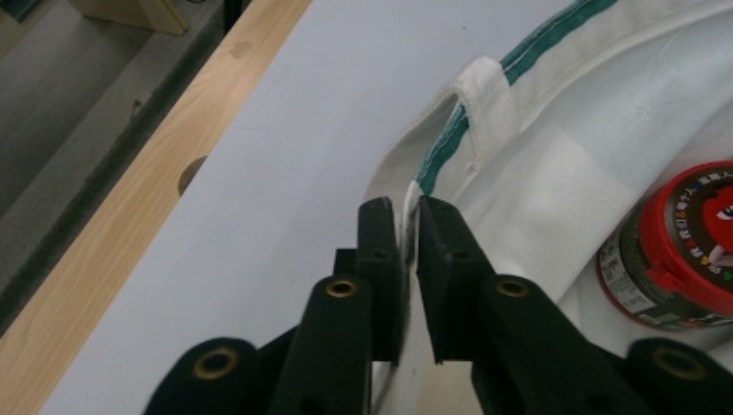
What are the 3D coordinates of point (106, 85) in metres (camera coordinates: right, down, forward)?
(-0.923, -0.431, 1.316)

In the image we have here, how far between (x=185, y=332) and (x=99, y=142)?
49.11 inches

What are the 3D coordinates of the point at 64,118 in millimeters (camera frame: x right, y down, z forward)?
(-1044, -307, 1284)

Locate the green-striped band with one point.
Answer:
(445, 147)

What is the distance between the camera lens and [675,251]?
15.1 centimetres

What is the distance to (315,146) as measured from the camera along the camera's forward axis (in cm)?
29.7

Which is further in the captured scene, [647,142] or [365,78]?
[365,78]

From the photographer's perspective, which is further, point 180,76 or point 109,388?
point 180,76

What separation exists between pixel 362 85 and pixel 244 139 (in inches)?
4.25

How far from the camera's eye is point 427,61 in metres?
0.313

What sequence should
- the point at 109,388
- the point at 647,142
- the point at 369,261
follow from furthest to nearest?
the point at 109,388, the point at 647,142, the point at 369,261

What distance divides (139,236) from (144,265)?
0.048 metres

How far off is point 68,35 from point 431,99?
1821 millimetres

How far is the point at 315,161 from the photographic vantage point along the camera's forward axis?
29.0 centimetres

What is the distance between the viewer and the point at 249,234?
0.275 meters

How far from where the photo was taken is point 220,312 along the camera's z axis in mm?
254

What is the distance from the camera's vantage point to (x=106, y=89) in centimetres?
130.8

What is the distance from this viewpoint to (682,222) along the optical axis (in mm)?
154
